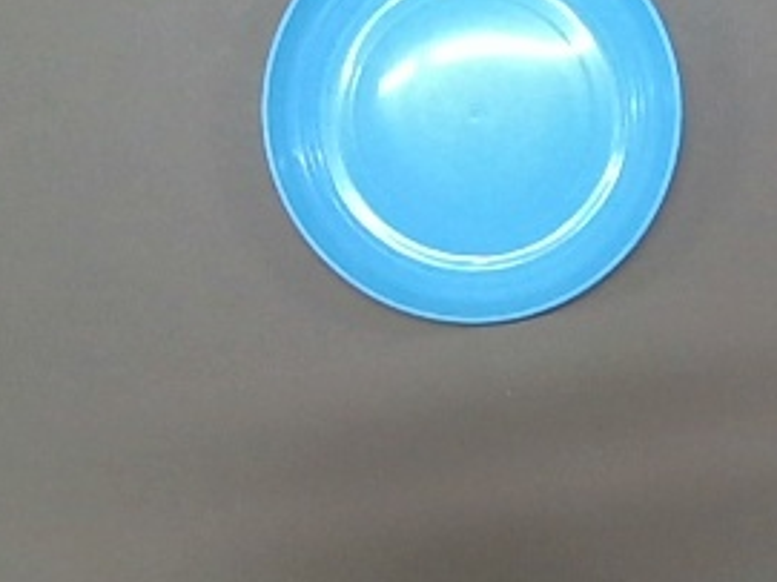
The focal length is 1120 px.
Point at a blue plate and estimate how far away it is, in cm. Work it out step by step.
Pixel: (474, 90)
Edges: (265, 111), (680, 111)
Span in pixels = 680 - 265 = 415 px
True span: about 19.7 cm
Distance = focal length * true span / span in pixels = 1120 * 19.7 / 415 = 53.2 cm
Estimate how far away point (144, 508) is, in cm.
57.0
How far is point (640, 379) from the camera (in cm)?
56.3
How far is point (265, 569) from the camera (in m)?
0.57
